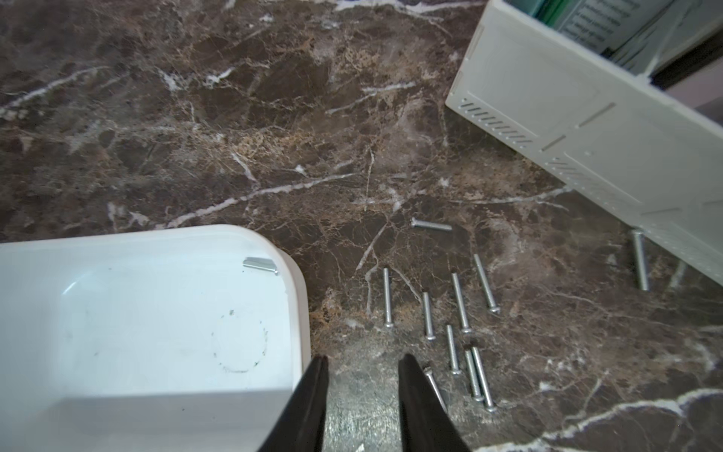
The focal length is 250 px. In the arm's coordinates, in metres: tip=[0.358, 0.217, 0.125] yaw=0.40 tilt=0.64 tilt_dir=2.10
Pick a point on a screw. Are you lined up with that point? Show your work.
Screw: pixel (455, 278)
Going straight down, the gripper lands at: (373, 318)
Error right in the image ≈ 0.065 m
Error up in the image ≈ 0.030 m
Image right, in the arm's axes = (cos(yaw), sin(yaw)) = (cos(0.40), sin(0.40)) = (0.921, 0.389)
Image up, in the arm's axes = (-sin(yaw), cos(yaw)) = (-0.389, 0.921)
Move = error right * image right + error up * image up = 0.065 * (0.921, 0.389) + 0.030 * (-0.389, 0.921) = (0.048, 0.053) m
New position = tip + move = (0.358, 0.217) + (0.048, 0.053) = (0.406, 0.270) m
Length of the move = sqrt(0.048^2 + 0.053^2) = 0.072 m
Lined up (within 0.02 m)? 0.072 >= 0.02, so no
